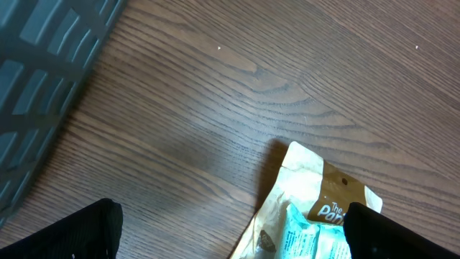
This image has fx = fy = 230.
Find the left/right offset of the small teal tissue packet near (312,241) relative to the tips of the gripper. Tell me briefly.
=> Probably 7.0 centimetres right.
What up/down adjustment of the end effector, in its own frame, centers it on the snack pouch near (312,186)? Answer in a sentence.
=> It's 7.1 centimetres down.
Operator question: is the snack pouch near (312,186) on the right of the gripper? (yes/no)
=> Yes
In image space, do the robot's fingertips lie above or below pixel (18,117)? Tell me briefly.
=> The robot's fingertips appear below pixel (18,117) in the picture.
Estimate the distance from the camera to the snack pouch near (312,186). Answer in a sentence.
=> I'd estimate 21.8 centimetres.
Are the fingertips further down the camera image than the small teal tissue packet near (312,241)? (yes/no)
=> No.
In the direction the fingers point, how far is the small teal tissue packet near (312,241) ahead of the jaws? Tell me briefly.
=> 6.5 centimetres.
